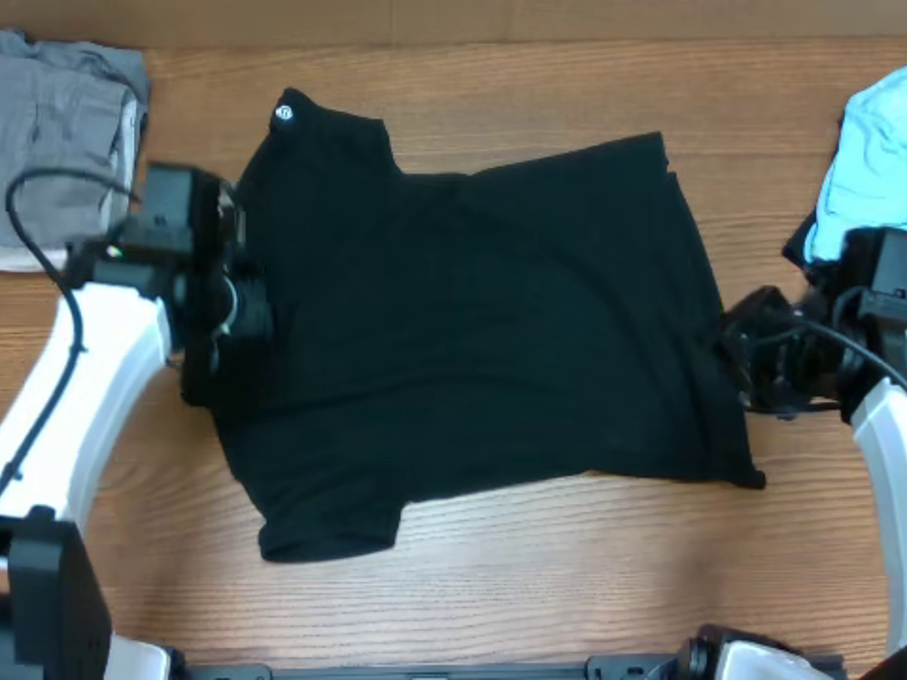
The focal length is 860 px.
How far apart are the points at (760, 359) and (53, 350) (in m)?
0.530
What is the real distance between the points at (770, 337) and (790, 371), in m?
0.039
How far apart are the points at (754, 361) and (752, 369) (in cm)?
0.8
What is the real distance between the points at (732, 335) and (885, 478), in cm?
21.0
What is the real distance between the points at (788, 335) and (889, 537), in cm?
21.7
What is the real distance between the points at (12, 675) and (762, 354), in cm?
57.5
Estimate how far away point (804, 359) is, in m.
0.646
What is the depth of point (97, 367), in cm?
50.6
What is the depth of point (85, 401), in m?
0.487
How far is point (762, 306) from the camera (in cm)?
70.5
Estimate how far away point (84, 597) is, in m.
0.444
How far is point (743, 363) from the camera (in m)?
0.705
